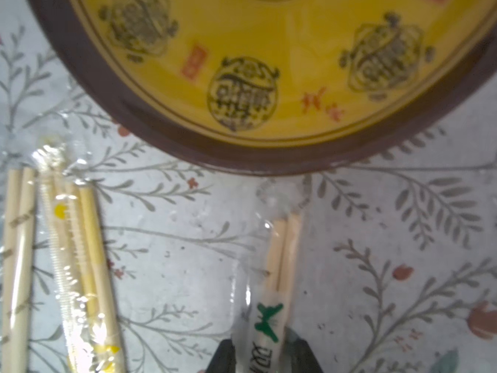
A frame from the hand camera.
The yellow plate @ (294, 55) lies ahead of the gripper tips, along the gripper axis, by 29 mm.
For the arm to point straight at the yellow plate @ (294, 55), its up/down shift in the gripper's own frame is 95 mm up.
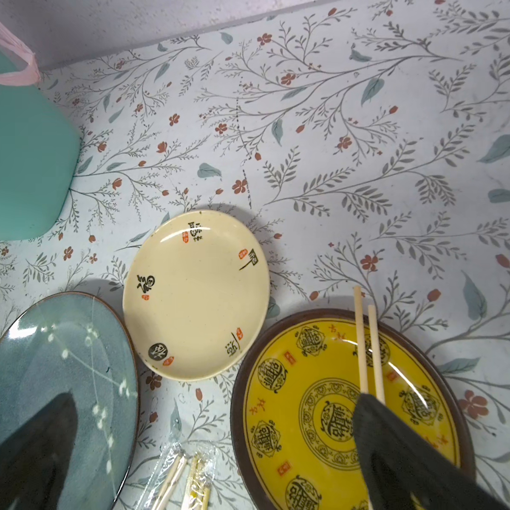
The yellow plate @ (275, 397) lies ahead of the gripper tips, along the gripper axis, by 93 mm.
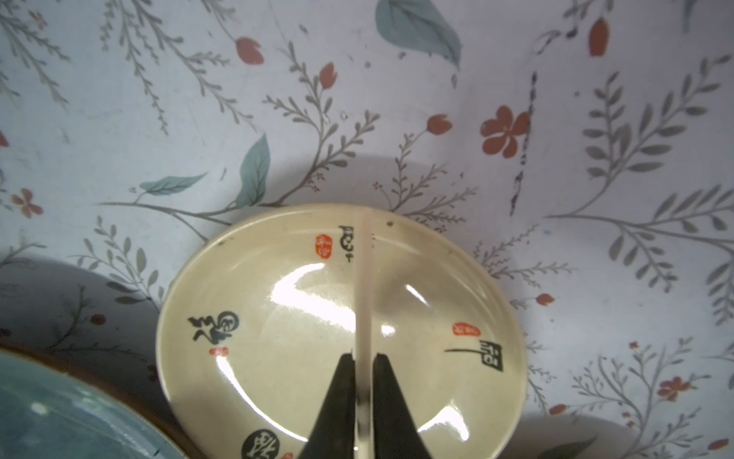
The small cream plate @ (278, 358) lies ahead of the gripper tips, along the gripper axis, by 20 mm.
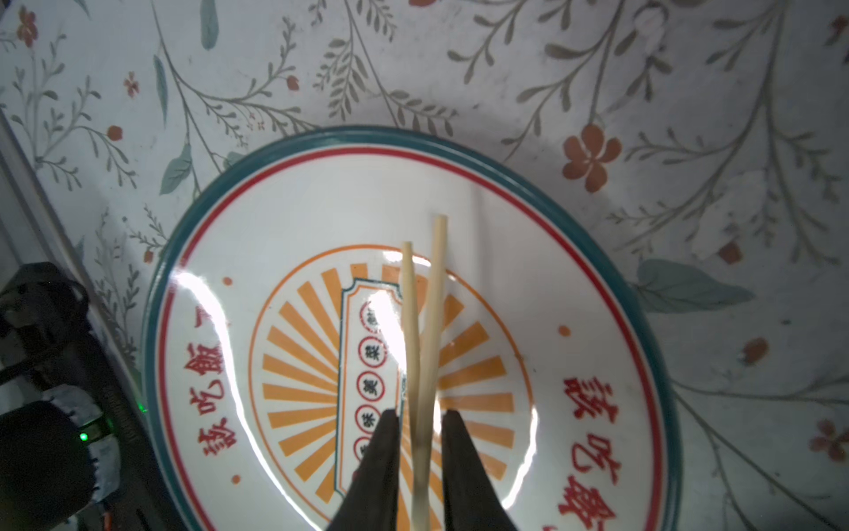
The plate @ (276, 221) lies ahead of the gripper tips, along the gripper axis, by 45 mm.
